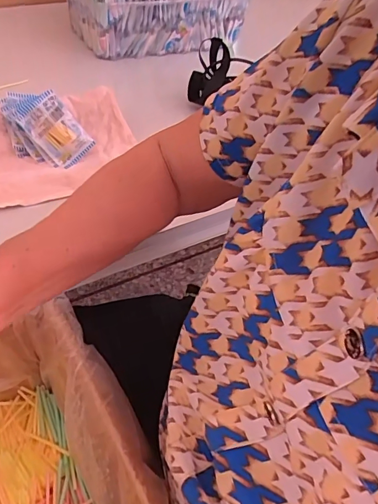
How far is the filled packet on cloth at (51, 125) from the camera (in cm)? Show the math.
Endpoints: (37, 95), (87, 154)
Real size: about 11.5 cm
Size in pixels = sqrt((87 - 37)^2 + (154 - 95)^2) = 77 px
Focal length: about 410 px
Depth = focal length * real size / size in pixels = 410 * 11.5 / 77 = 61.2 cm
